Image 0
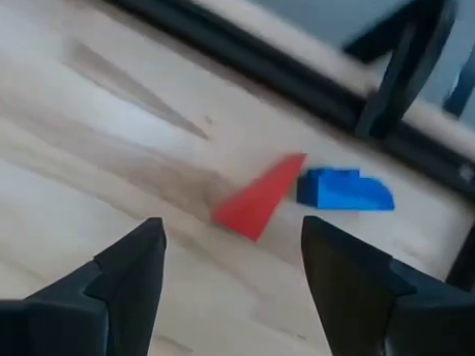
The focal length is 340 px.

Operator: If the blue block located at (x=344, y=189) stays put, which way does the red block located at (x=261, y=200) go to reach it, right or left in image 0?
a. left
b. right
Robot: b.
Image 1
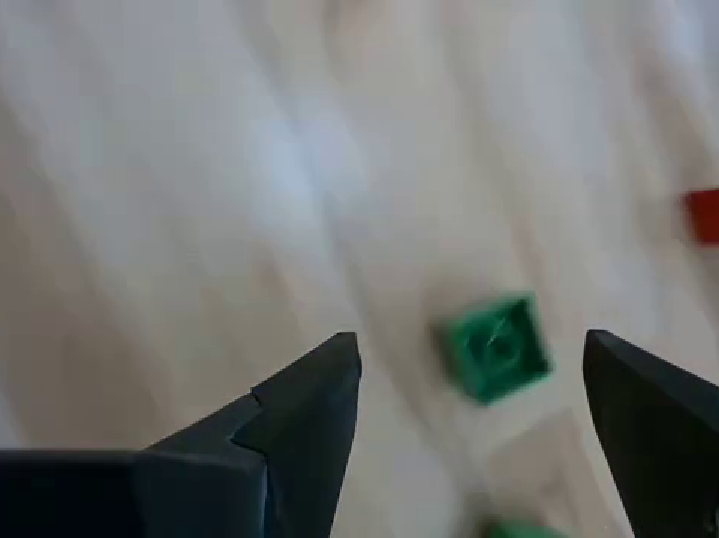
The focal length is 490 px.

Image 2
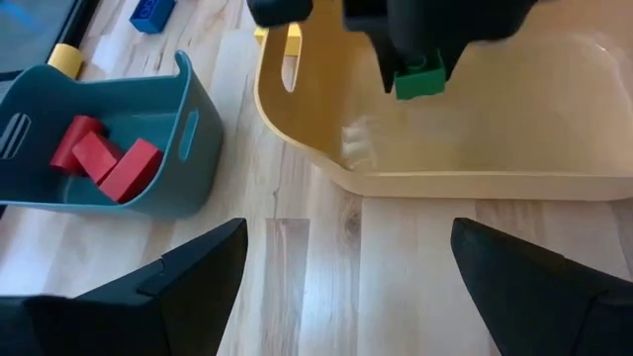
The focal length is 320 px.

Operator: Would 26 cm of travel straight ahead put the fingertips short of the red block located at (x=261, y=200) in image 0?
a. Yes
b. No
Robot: b.
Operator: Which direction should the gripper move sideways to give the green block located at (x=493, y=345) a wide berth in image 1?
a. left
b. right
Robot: a.
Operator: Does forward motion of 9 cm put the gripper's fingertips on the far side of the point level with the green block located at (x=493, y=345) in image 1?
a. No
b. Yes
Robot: b.
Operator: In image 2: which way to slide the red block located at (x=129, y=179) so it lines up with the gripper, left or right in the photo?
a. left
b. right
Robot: b.
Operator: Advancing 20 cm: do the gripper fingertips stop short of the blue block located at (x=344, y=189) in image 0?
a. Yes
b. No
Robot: b.
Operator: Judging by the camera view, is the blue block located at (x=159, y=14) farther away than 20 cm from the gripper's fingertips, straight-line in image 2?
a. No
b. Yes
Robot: b.
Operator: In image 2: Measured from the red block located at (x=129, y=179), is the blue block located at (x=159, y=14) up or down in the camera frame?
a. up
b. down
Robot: a.
